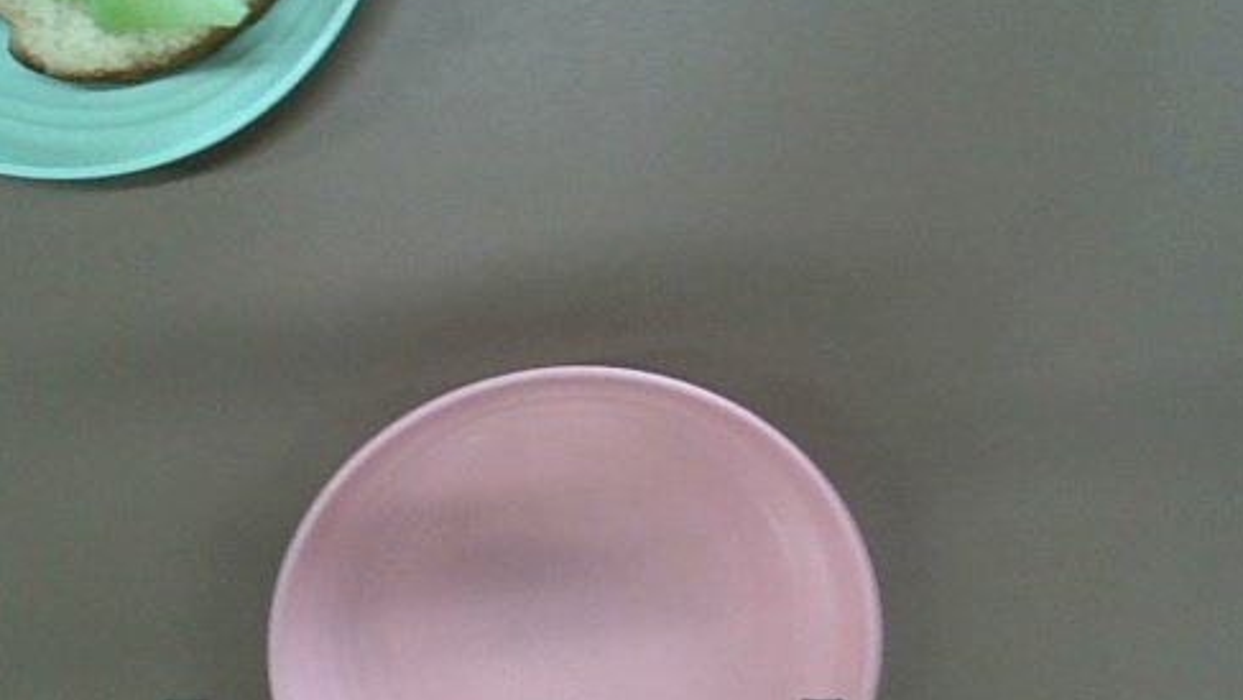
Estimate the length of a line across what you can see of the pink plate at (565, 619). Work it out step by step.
Physical size ≈ 20.0 cm
Edges: (269, 646), (881, 646)
Size in pixels = 881 - 269 = 612 px
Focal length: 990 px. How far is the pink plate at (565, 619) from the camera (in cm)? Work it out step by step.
Distance from the camera = focal length * physical size / size in pixels = 990 * 20.0 / 612 = 32.4 cm
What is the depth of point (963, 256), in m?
0.325
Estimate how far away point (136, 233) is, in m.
0.312
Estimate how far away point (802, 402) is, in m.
0.333
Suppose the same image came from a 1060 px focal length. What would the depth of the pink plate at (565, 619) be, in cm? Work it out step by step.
Distance from the camera = focal length * physical size / size in pixels = 1060 * 20.0 / 612 = 34.6 cm
